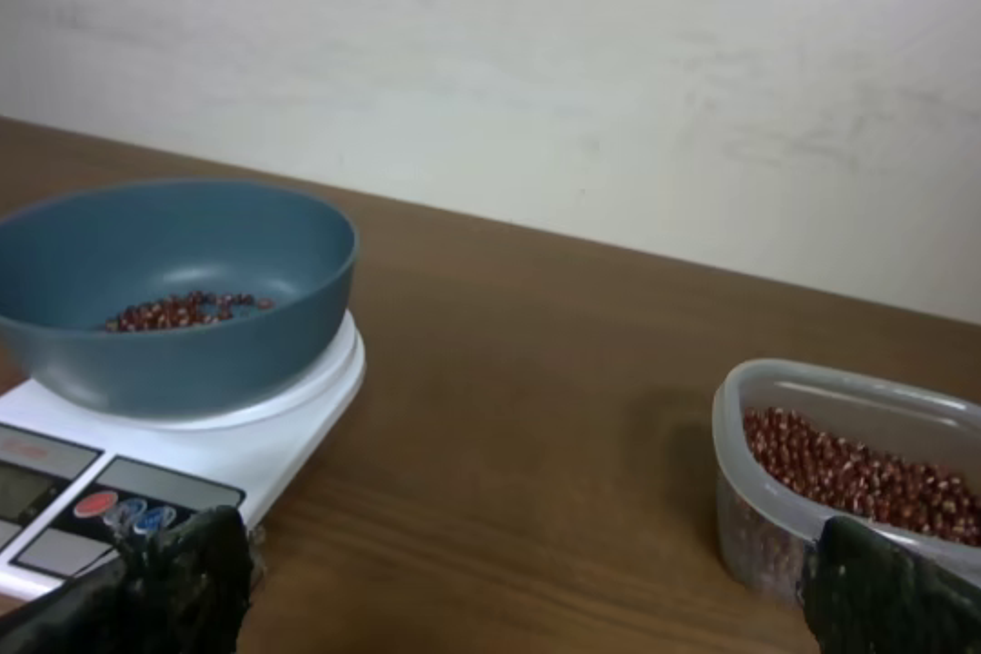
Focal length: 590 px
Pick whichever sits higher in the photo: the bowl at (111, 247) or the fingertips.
The bowl at (111, 247) is higher in the photo.
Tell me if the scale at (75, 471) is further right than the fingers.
Nope.
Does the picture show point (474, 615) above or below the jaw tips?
In the picture, point (474, 615) is below the jaw tips.
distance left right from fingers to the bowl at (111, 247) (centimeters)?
That's 24 cm left.
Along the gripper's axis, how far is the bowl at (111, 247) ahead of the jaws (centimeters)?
Close to 24 cm.
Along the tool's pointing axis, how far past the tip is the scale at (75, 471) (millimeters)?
Roughly 139 mm.
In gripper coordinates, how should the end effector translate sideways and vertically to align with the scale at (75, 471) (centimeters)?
It's 21 cm left and 10 cm down in the gripper's frame.
